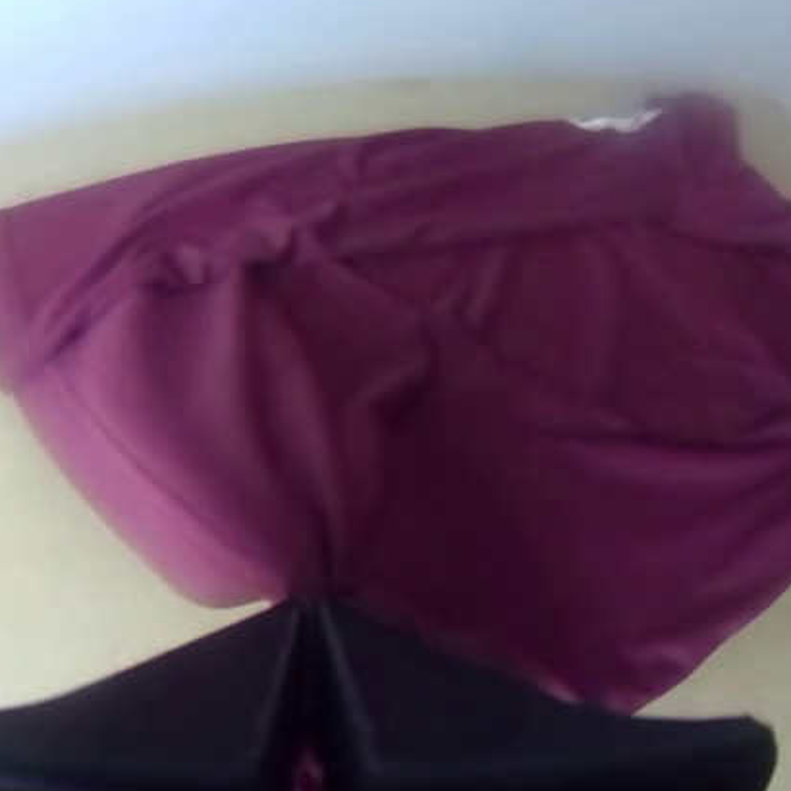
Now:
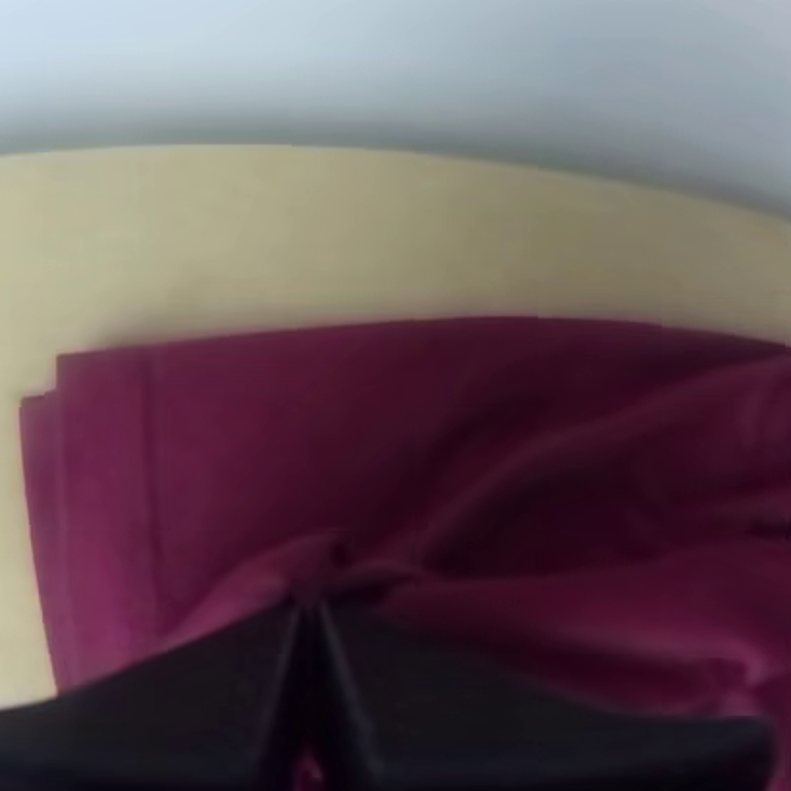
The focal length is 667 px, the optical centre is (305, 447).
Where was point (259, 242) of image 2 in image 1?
[56, 169]
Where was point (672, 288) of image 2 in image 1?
[308, 131]
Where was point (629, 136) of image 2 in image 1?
[326, 74]
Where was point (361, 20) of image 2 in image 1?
[113, 55]
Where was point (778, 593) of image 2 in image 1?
[386, 241]
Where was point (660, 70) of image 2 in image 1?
[327, 21]
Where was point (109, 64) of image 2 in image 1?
out of view
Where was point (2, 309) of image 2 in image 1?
out of view
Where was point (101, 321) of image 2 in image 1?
out of view
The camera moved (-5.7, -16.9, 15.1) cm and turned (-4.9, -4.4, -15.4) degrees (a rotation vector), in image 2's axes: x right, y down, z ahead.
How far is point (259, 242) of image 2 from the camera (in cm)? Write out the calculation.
Same point in image 1: (56, 169)
Lens distortion: too large to triangulate
Depth ≈ 21.0 cm
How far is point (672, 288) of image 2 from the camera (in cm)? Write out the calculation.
Same point in image 1: (308, 131)
Lens distortion: too large to triangulate
Depth ≈ 23.8 cm
